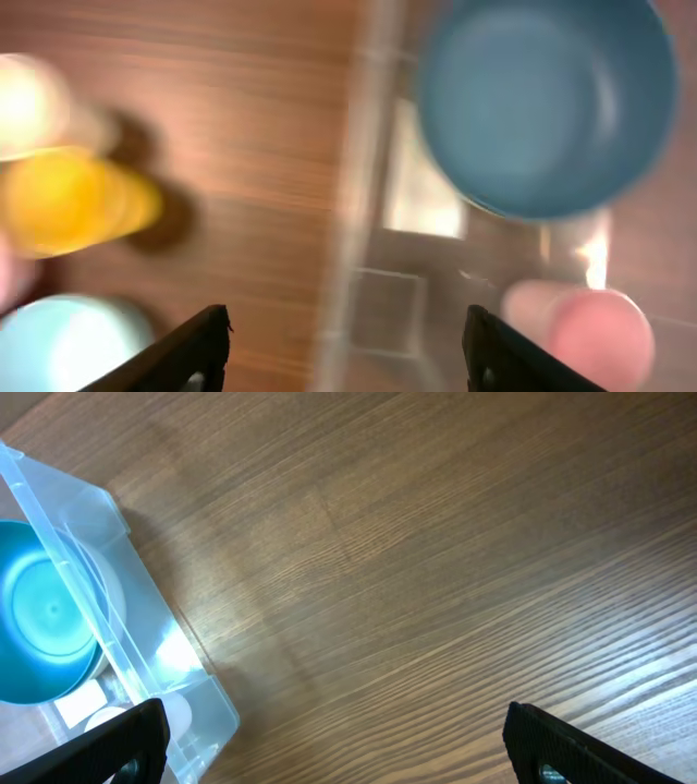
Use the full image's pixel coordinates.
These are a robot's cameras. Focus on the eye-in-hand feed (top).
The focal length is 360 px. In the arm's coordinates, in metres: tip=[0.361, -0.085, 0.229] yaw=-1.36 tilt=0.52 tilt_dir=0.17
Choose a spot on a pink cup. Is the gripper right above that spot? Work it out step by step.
Pink cup: pixel (584, 325)
Spot straight below the gripper: (342, 249)
Error right in the image ≈ 0.147 m
Error up in the image ≈ -0.036 m
Image right, in the arm's axes = (cos(yaw), sin(yaw)) = (cos(-1.36), sin(-1.36)) = (0.209, -0.978)
Image up, in the arm's axes = (-sin(yaw), cos(yaw)) = (0.978, 0.209)
Move = error right × image right + error up × image up = 0.147 × (0.209, -0.978) + (-0.036) × (0.978, 0.209) = (-0.004, -0.151) m
Goal = tip + move = (0.361, -0.085) + (-0.004, -0.151) = (0.357, -0.236) m
Distance to move = √((-0.004)² + (-0.151)²) = 0.151 m
Lined up (within 0.02 m)? 0.151 ≥ 0.02, so no
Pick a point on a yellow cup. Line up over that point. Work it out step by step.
Yellow cup: pixel (71, 202)
Spot straight below the gripper: (342, 249)
Error right in the image ≈ -0.175 m
Error up in the image ≈ 0.037 m
Image right, in the arm's axes = (cos(yaw), sin(yaw)) = (cos(-1.36), sin(-1.36)) = (0.209, -0.978)
Image up, in the arm's axes = (-sin(yaw), cos(yaw)) = (0.978, 0.209)
Move = error right × image right + error up × image up = -0.175 × (0.209, -0.978) + 0.037 × (0.978, 0.209) = (0.000, 0.179) m
Goal = tip + move = (0.361, -0.085) + (0.000, 0.179) = (0.361, 0.094) m
Distance to move = √(0.000² + 0.179²) = 0.179 m
Already lined up (within 0.02 m)? 0.179 ≥ 0.02, so no
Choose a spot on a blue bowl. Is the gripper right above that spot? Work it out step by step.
Blue bowl: pixel (545, 103)
Spot straight below the gripper: (342, 249)
Error right in the image ≈ 0.193 m
Error up in the image ≈ 0.140 m
Image right, in the arm's axes = (cos(yaw), sin(yaw)) = (cos(-1.36), sin(-1.36)) = (0.209, -0.978)
Image up, in the arm's axes = (-sin(yaw), cos(yaw)) = (0.978, 0.209)
Move = error right × image right + error up × image up = 0.193 × (0.209, -0.978) + 0.140 × (0.978, 0.209) = (0.177, -0.159) m
Goal = tip + move = (0.361, -0.085) + (0.177, -0.159) = (0.538, -0.244) m
Distance to move = √(0.177² + (-0.159)²) = 0.238 m
Lined up (within 0.02 m)? 0.238 ≥ 0.02, so no
